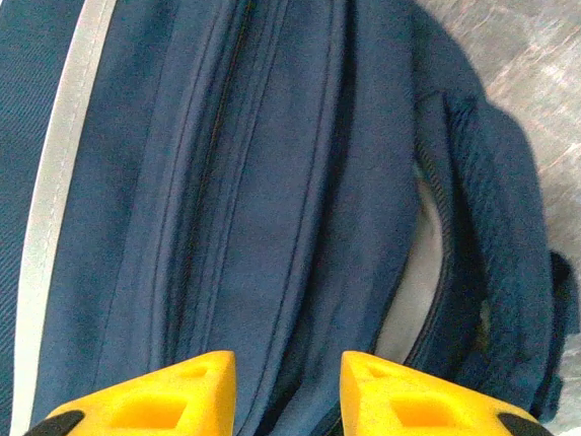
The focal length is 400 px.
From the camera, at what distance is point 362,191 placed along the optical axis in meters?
0.12

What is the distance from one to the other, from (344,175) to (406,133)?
21 millimetres

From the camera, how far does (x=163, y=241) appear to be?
118 mm

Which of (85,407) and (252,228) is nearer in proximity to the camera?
(85,407)

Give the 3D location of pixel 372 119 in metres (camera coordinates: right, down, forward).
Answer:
(0.024, -0.029, 0.116)

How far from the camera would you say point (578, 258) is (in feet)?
0.48

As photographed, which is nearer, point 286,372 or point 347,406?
point 347,406

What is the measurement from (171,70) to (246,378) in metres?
0.10

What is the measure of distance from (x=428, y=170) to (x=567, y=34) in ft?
0.29

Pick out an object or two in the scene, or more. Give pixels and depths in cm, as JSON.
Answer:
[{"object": "padded dark strap", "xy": [496, 235], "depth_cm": 11.5}]

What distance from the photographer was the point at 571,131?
0.487 ft

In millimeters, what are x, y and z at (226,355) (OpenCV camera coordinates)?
(-14, 30, 85)

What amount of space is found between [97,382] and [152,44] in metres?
0.12

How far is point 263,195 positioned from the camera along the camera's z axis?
4.89 inches

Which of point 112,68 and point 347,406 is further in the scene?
point 112,68

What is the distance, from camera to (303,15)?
126mm

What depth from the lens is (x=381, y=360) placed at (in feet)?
0.27

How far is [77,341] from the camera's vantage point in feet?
0.42
